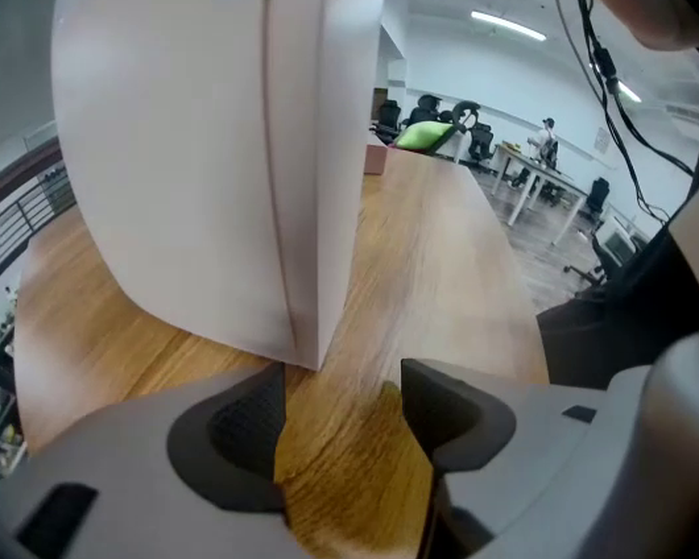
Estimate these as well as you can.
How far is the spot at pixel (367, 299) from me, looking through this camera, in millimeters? 158
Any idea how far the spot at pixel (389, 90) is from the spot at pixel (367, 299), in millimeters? 5250
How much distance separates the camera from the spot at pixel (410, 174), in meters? 0.412
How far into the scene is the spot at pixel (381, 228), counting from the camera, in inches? 9.2
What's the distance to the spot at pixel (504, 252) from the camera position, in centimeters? 23.2
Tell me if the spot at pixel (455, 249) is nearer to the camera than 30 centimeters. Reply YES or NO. YES.
